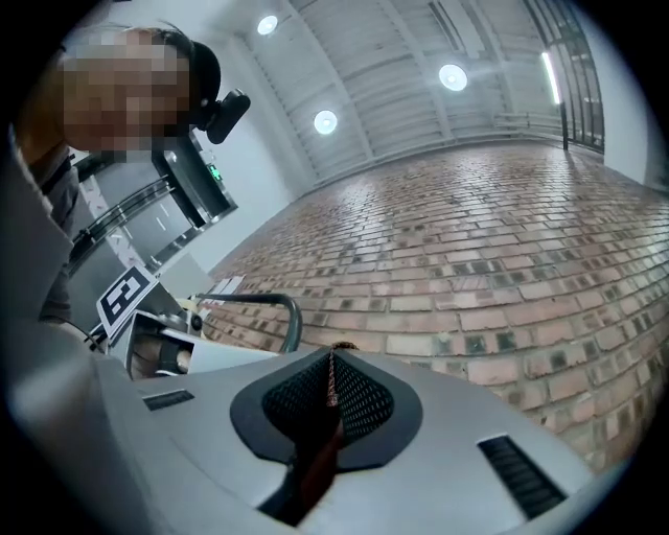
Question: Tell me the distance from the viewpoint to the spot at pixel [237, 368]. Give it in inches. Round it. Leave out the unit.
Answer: 3

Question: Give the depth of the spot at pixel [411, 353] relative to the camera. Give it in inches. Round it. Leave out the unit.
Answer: 12

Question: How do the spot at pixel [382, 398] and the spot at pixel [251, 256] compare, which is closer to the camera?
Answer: spot at pixel [382, 398]

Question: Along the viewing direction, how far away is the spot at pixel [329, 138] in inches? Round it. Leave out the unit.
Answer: 132

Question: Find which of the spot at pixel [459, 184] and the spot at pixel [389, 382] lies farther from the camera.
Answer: spot at pixel [459, 184]

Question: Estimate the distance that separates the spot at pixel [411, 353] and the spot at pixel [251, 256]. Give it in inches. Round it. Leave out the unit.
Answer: 61

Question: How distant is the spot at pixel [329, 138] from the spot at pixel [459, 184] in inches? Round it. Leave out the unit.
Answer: 150

